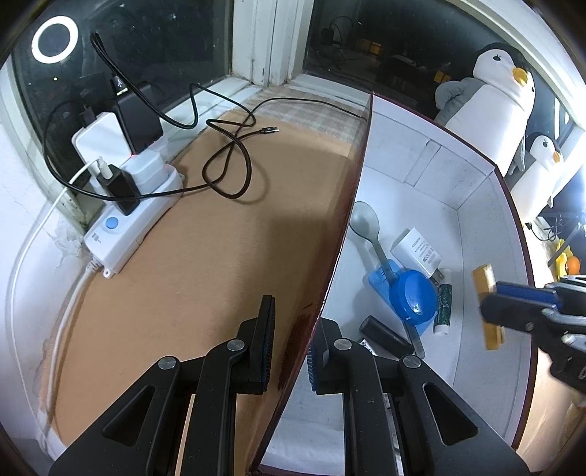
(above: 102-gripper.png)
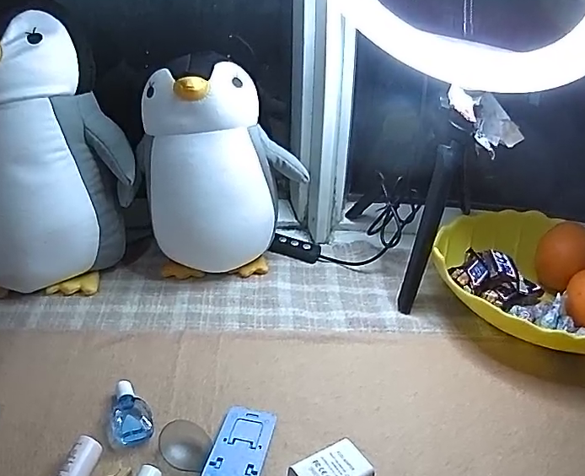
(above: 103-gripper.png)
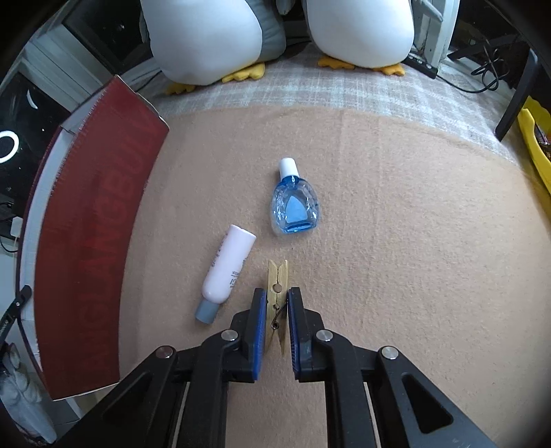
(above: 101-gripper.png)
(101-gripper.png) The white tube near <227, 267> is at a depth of 0.133 meters.
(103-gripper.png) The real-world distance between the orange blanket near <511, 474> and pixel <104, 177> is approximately 0.443 meters.
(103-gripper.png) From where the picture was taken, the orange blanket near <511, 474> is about 0.341 meters away.
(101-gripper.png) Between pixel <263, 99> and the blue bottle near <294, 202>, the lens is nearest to the blue bottle near <294, 202>.
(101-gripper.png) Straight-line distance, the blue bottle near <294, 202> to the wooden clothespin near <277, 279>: 0.053 meters.
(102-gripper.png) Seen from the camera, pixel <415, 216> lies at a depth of 0.245 meters.
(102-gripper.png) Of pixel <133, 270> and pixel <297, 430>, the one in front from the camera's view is pixel <297, 430>.
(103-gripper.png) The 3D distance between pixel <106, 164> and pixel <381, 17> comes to 0.290 meters.
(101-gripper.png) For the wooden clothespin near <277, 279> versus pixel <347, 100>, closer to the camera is the wooden clothespin near <277, 279>.
